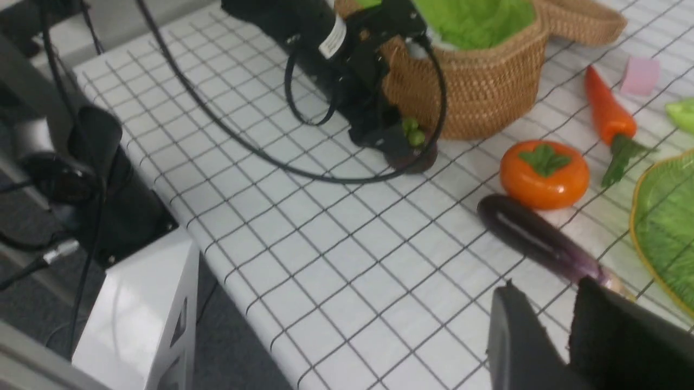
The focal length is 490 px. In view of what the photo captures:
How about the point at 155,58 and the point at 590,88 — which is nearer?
the point at 590,88

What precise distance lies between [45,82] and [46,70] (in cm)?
47.3

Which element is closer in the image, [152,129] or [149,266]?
[149,266]

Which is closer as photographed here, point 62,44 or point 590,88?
point 590,88

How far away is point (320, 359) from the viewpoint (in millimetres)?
462

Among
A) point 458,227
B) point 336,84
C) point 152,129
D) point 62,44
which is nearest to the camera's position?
point 336,84

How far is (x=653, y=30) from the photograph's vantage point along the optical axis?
0.729m

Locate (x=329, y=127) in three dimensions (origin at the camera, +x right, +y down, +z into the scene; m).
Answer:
(-0.039, -0.105, 0.672)

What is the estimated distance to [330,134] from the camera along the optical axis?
26.05 inches

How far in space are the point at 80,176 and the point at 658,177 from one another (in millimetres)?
578

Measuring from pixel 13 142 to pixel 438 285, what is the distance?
1.364 feet

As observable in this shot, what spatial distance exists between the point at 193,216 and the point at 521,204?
14.96 inches

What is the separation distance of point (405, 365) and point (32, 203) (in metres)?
1.882

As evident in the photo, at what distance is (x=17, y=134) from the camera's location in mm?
434

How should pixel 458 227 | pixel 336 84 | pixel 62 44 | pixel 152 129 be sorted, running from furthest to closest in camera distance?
1. pixel 62 44
2. pixel 152 129
3. pixel 458 227
4. pixel 336 84

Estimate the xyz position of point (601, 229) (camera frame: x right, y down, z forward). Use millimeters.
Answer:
(254, 27, 516)

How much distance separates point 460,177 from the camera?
58.5cm

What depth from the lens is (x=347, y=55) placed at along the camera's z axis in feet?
1.399

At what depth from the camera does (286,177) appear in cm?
62.0

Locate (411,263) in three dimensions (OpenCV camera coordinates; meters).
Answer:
(0.057, 0.063, 0.517)

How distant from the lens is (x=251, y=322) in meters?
0.504

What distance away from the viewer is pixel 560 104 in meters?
0.644

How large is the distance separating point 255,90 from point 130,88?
0.212 meters
